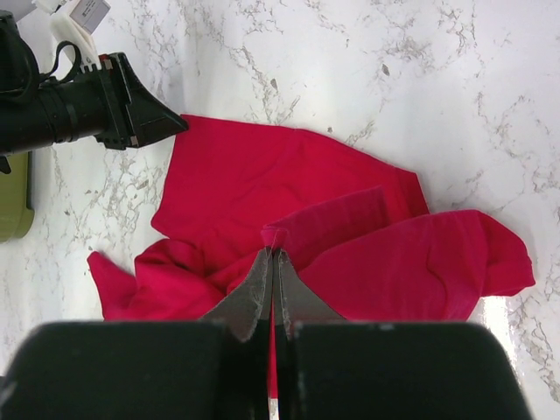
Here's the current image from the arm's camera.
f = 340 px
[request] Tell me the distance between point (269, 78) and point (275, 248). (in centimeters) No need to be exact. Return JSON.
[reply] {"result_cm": 32}
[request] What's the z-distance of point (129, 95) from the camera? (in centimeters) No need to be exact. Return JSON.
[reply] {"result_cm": 37}
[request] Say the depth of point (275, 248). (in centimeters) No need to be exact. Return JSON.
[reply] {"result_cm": 15}
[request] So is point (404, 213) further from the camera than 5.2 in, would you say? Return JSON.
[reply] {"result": true}
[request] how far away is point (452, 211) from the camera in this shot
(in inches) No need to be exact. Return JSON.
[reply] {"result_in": 11}
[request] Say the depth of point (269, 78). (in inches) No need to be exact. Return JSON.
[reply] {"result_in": 16}
